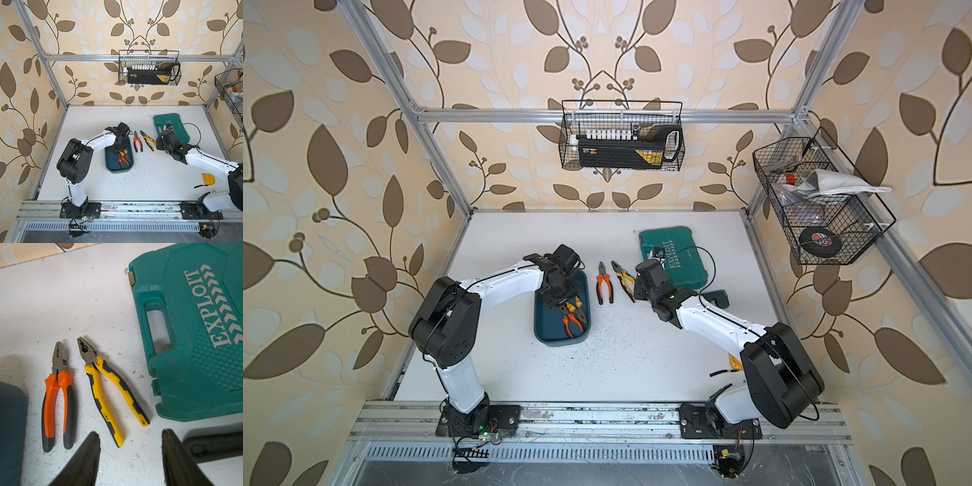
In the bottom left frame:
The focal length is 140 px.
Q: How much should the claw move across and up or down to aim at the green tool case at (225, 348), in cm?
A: right: 10.5, up: 3.3
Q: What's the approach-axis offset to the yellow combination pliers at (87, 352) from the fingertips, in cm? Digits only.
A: 15.4
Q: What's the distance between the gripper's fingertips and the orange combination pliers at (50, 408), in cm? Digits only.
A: 17.7
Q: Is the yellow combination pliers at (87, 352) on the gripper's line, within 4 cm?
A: No
